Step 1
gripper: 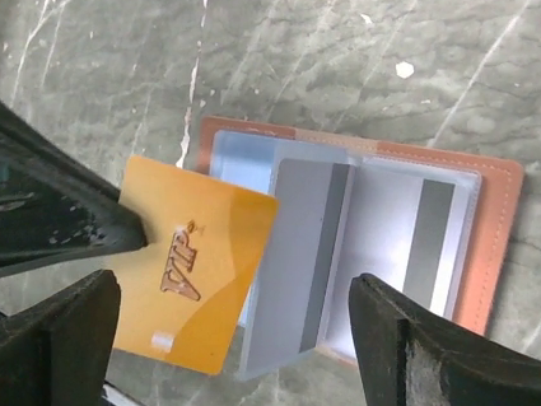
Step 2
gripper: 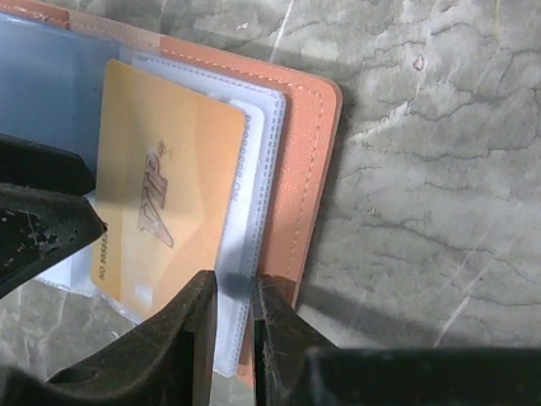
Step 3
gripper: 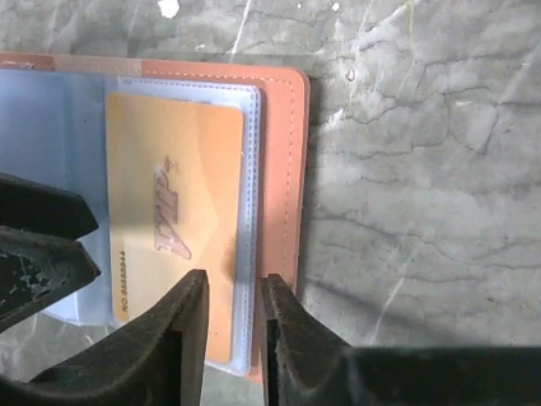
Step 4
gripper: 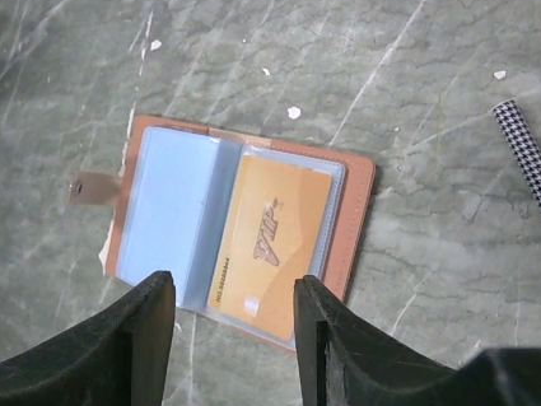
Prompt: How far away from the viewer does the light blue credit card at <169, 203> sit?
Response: 11.2 inches

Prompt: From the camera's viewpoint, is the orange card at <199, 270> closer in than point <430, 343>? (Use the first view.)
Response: no

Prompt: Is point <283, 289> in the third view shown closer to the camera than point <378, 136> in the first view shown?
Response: yes

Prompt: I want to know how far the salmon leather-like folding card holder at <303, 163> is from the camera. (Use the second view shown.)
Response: 5.3 inches

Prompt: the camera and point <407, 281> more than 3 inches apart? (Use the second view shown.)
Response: yes

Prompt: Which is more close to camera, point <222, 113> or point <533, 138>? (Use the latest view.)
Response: point <533, 138>

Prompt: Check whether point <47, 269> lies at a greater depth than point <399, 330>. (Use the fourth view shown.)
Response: yes

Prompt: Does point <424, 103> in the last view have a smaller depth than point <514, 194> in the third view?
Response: no

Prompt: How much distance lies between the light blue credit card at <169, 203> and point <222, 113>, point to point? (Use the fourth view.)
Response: 2.3 inches

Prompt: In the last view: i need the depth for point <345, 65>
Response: 9.9 inches

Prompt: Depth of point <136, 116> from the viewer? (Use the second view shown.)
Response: 6.2 inches

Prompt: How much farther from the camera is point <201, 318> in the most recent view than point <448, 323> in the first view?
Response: 7.3 inches

